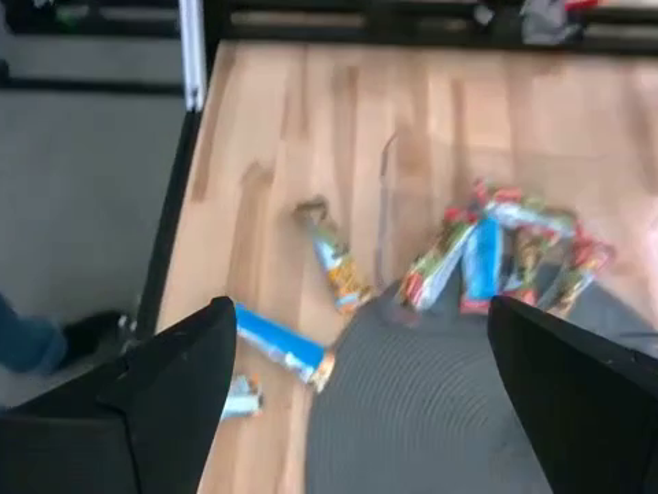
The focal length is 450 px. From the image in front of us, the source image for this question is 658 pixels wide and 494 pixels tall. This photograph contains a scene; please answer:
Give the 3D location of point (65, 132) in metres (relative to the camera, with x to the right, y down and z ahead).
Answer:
(-0.911, -0.396, 1.534)

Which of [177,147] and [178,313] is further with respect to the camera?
[177,147]

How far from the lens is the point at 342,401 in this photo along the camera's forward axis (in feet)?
1.350

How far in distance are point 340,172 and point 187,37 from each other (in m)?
0.240

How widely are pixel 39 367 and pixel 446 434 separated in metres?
1.092

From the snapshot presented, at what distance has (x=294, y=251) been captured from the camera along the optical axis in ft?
1.542

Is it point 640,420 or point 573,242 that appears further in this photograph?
point 573,242

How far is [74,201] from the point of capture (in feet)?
4.665

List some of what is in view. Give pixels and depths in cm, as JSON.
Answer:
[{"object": "tray", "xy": [499, 261], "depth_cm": 44.1}]

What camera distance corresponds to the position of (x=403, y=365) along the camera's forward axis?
423 mm

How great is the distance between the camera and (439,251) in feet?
1.460

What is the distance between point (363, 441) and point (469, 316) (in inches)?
6.12

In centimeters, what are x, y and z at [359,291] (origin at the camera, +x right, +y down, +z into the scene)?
(3.0, 4.4, 44.2)

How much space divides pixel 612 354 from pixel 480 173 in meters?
0.458

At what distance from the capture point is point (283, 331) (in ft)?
1.372

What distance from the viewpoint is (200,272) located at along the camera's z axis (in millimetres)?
462

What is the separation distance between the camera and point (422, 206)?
489 millimetres

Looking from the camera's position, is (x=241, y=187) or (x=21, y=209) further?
(x=21, y=209)
